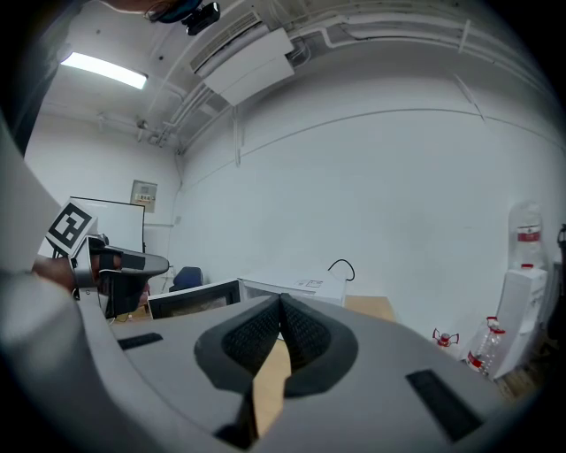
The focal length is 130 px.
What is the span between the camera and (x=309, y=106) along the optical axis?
998 mm

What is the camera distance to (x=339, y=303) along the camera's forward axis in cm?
30.6

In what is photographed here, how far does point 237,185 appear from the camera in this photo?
133.9 centimetres

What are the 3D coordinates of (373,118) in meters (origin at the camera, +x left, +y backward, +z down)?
(-0.693, -0.732, -0.826)

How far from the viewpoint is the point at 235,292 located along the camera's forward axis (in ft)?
1.609

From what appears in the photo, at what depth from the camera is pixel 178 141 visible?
187.2 centimetres

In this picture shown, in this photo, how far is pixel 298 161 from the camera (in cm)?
102.0

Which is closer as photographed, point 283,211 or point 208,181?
point 283,211

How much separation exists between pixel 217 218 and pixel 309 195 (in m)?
1.078

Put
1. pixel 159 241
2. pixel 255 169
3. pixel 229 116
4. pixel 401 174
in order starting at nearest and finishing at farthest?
pixel 401 174 < pixel 255 169 < pixel 229 116 < pixel 159 241

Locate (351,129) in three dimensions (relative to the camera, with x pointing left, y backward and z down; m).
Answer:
(-0.524, -0.819, -0.737)

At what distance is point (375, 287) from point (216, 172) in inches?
78.90

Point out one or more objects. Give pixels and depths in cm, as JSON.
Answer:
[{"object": "microwave", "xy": [292, 285], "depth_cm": 42.9}]

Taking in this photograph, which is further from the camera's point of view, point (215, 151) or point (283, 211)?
point (215, 151)

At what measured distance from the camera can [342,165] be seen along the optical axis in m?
0.852

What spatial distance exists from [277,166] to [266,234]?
0.601 m

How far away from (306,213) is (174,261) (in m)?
2.484

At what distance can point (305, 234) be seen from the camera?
37.65 inches
